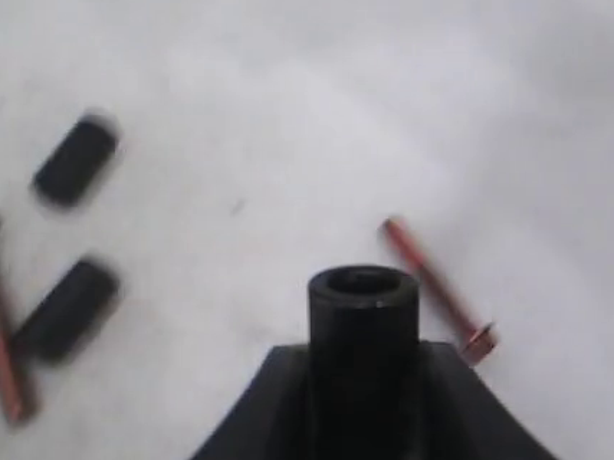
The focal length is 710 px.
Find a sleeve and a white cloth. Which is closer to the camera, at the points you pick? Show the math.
Sleeve: at (363, 309), depth: about 10.0 cm
White cloth: at (397, 29), depth: about 28.0 cm
Comparison: 10.0 < 28.0
Closer to the camera: sleeve
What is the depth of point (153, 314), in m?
0.219
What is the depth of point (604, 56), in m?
0.315
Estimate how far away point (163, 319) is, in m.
0.220
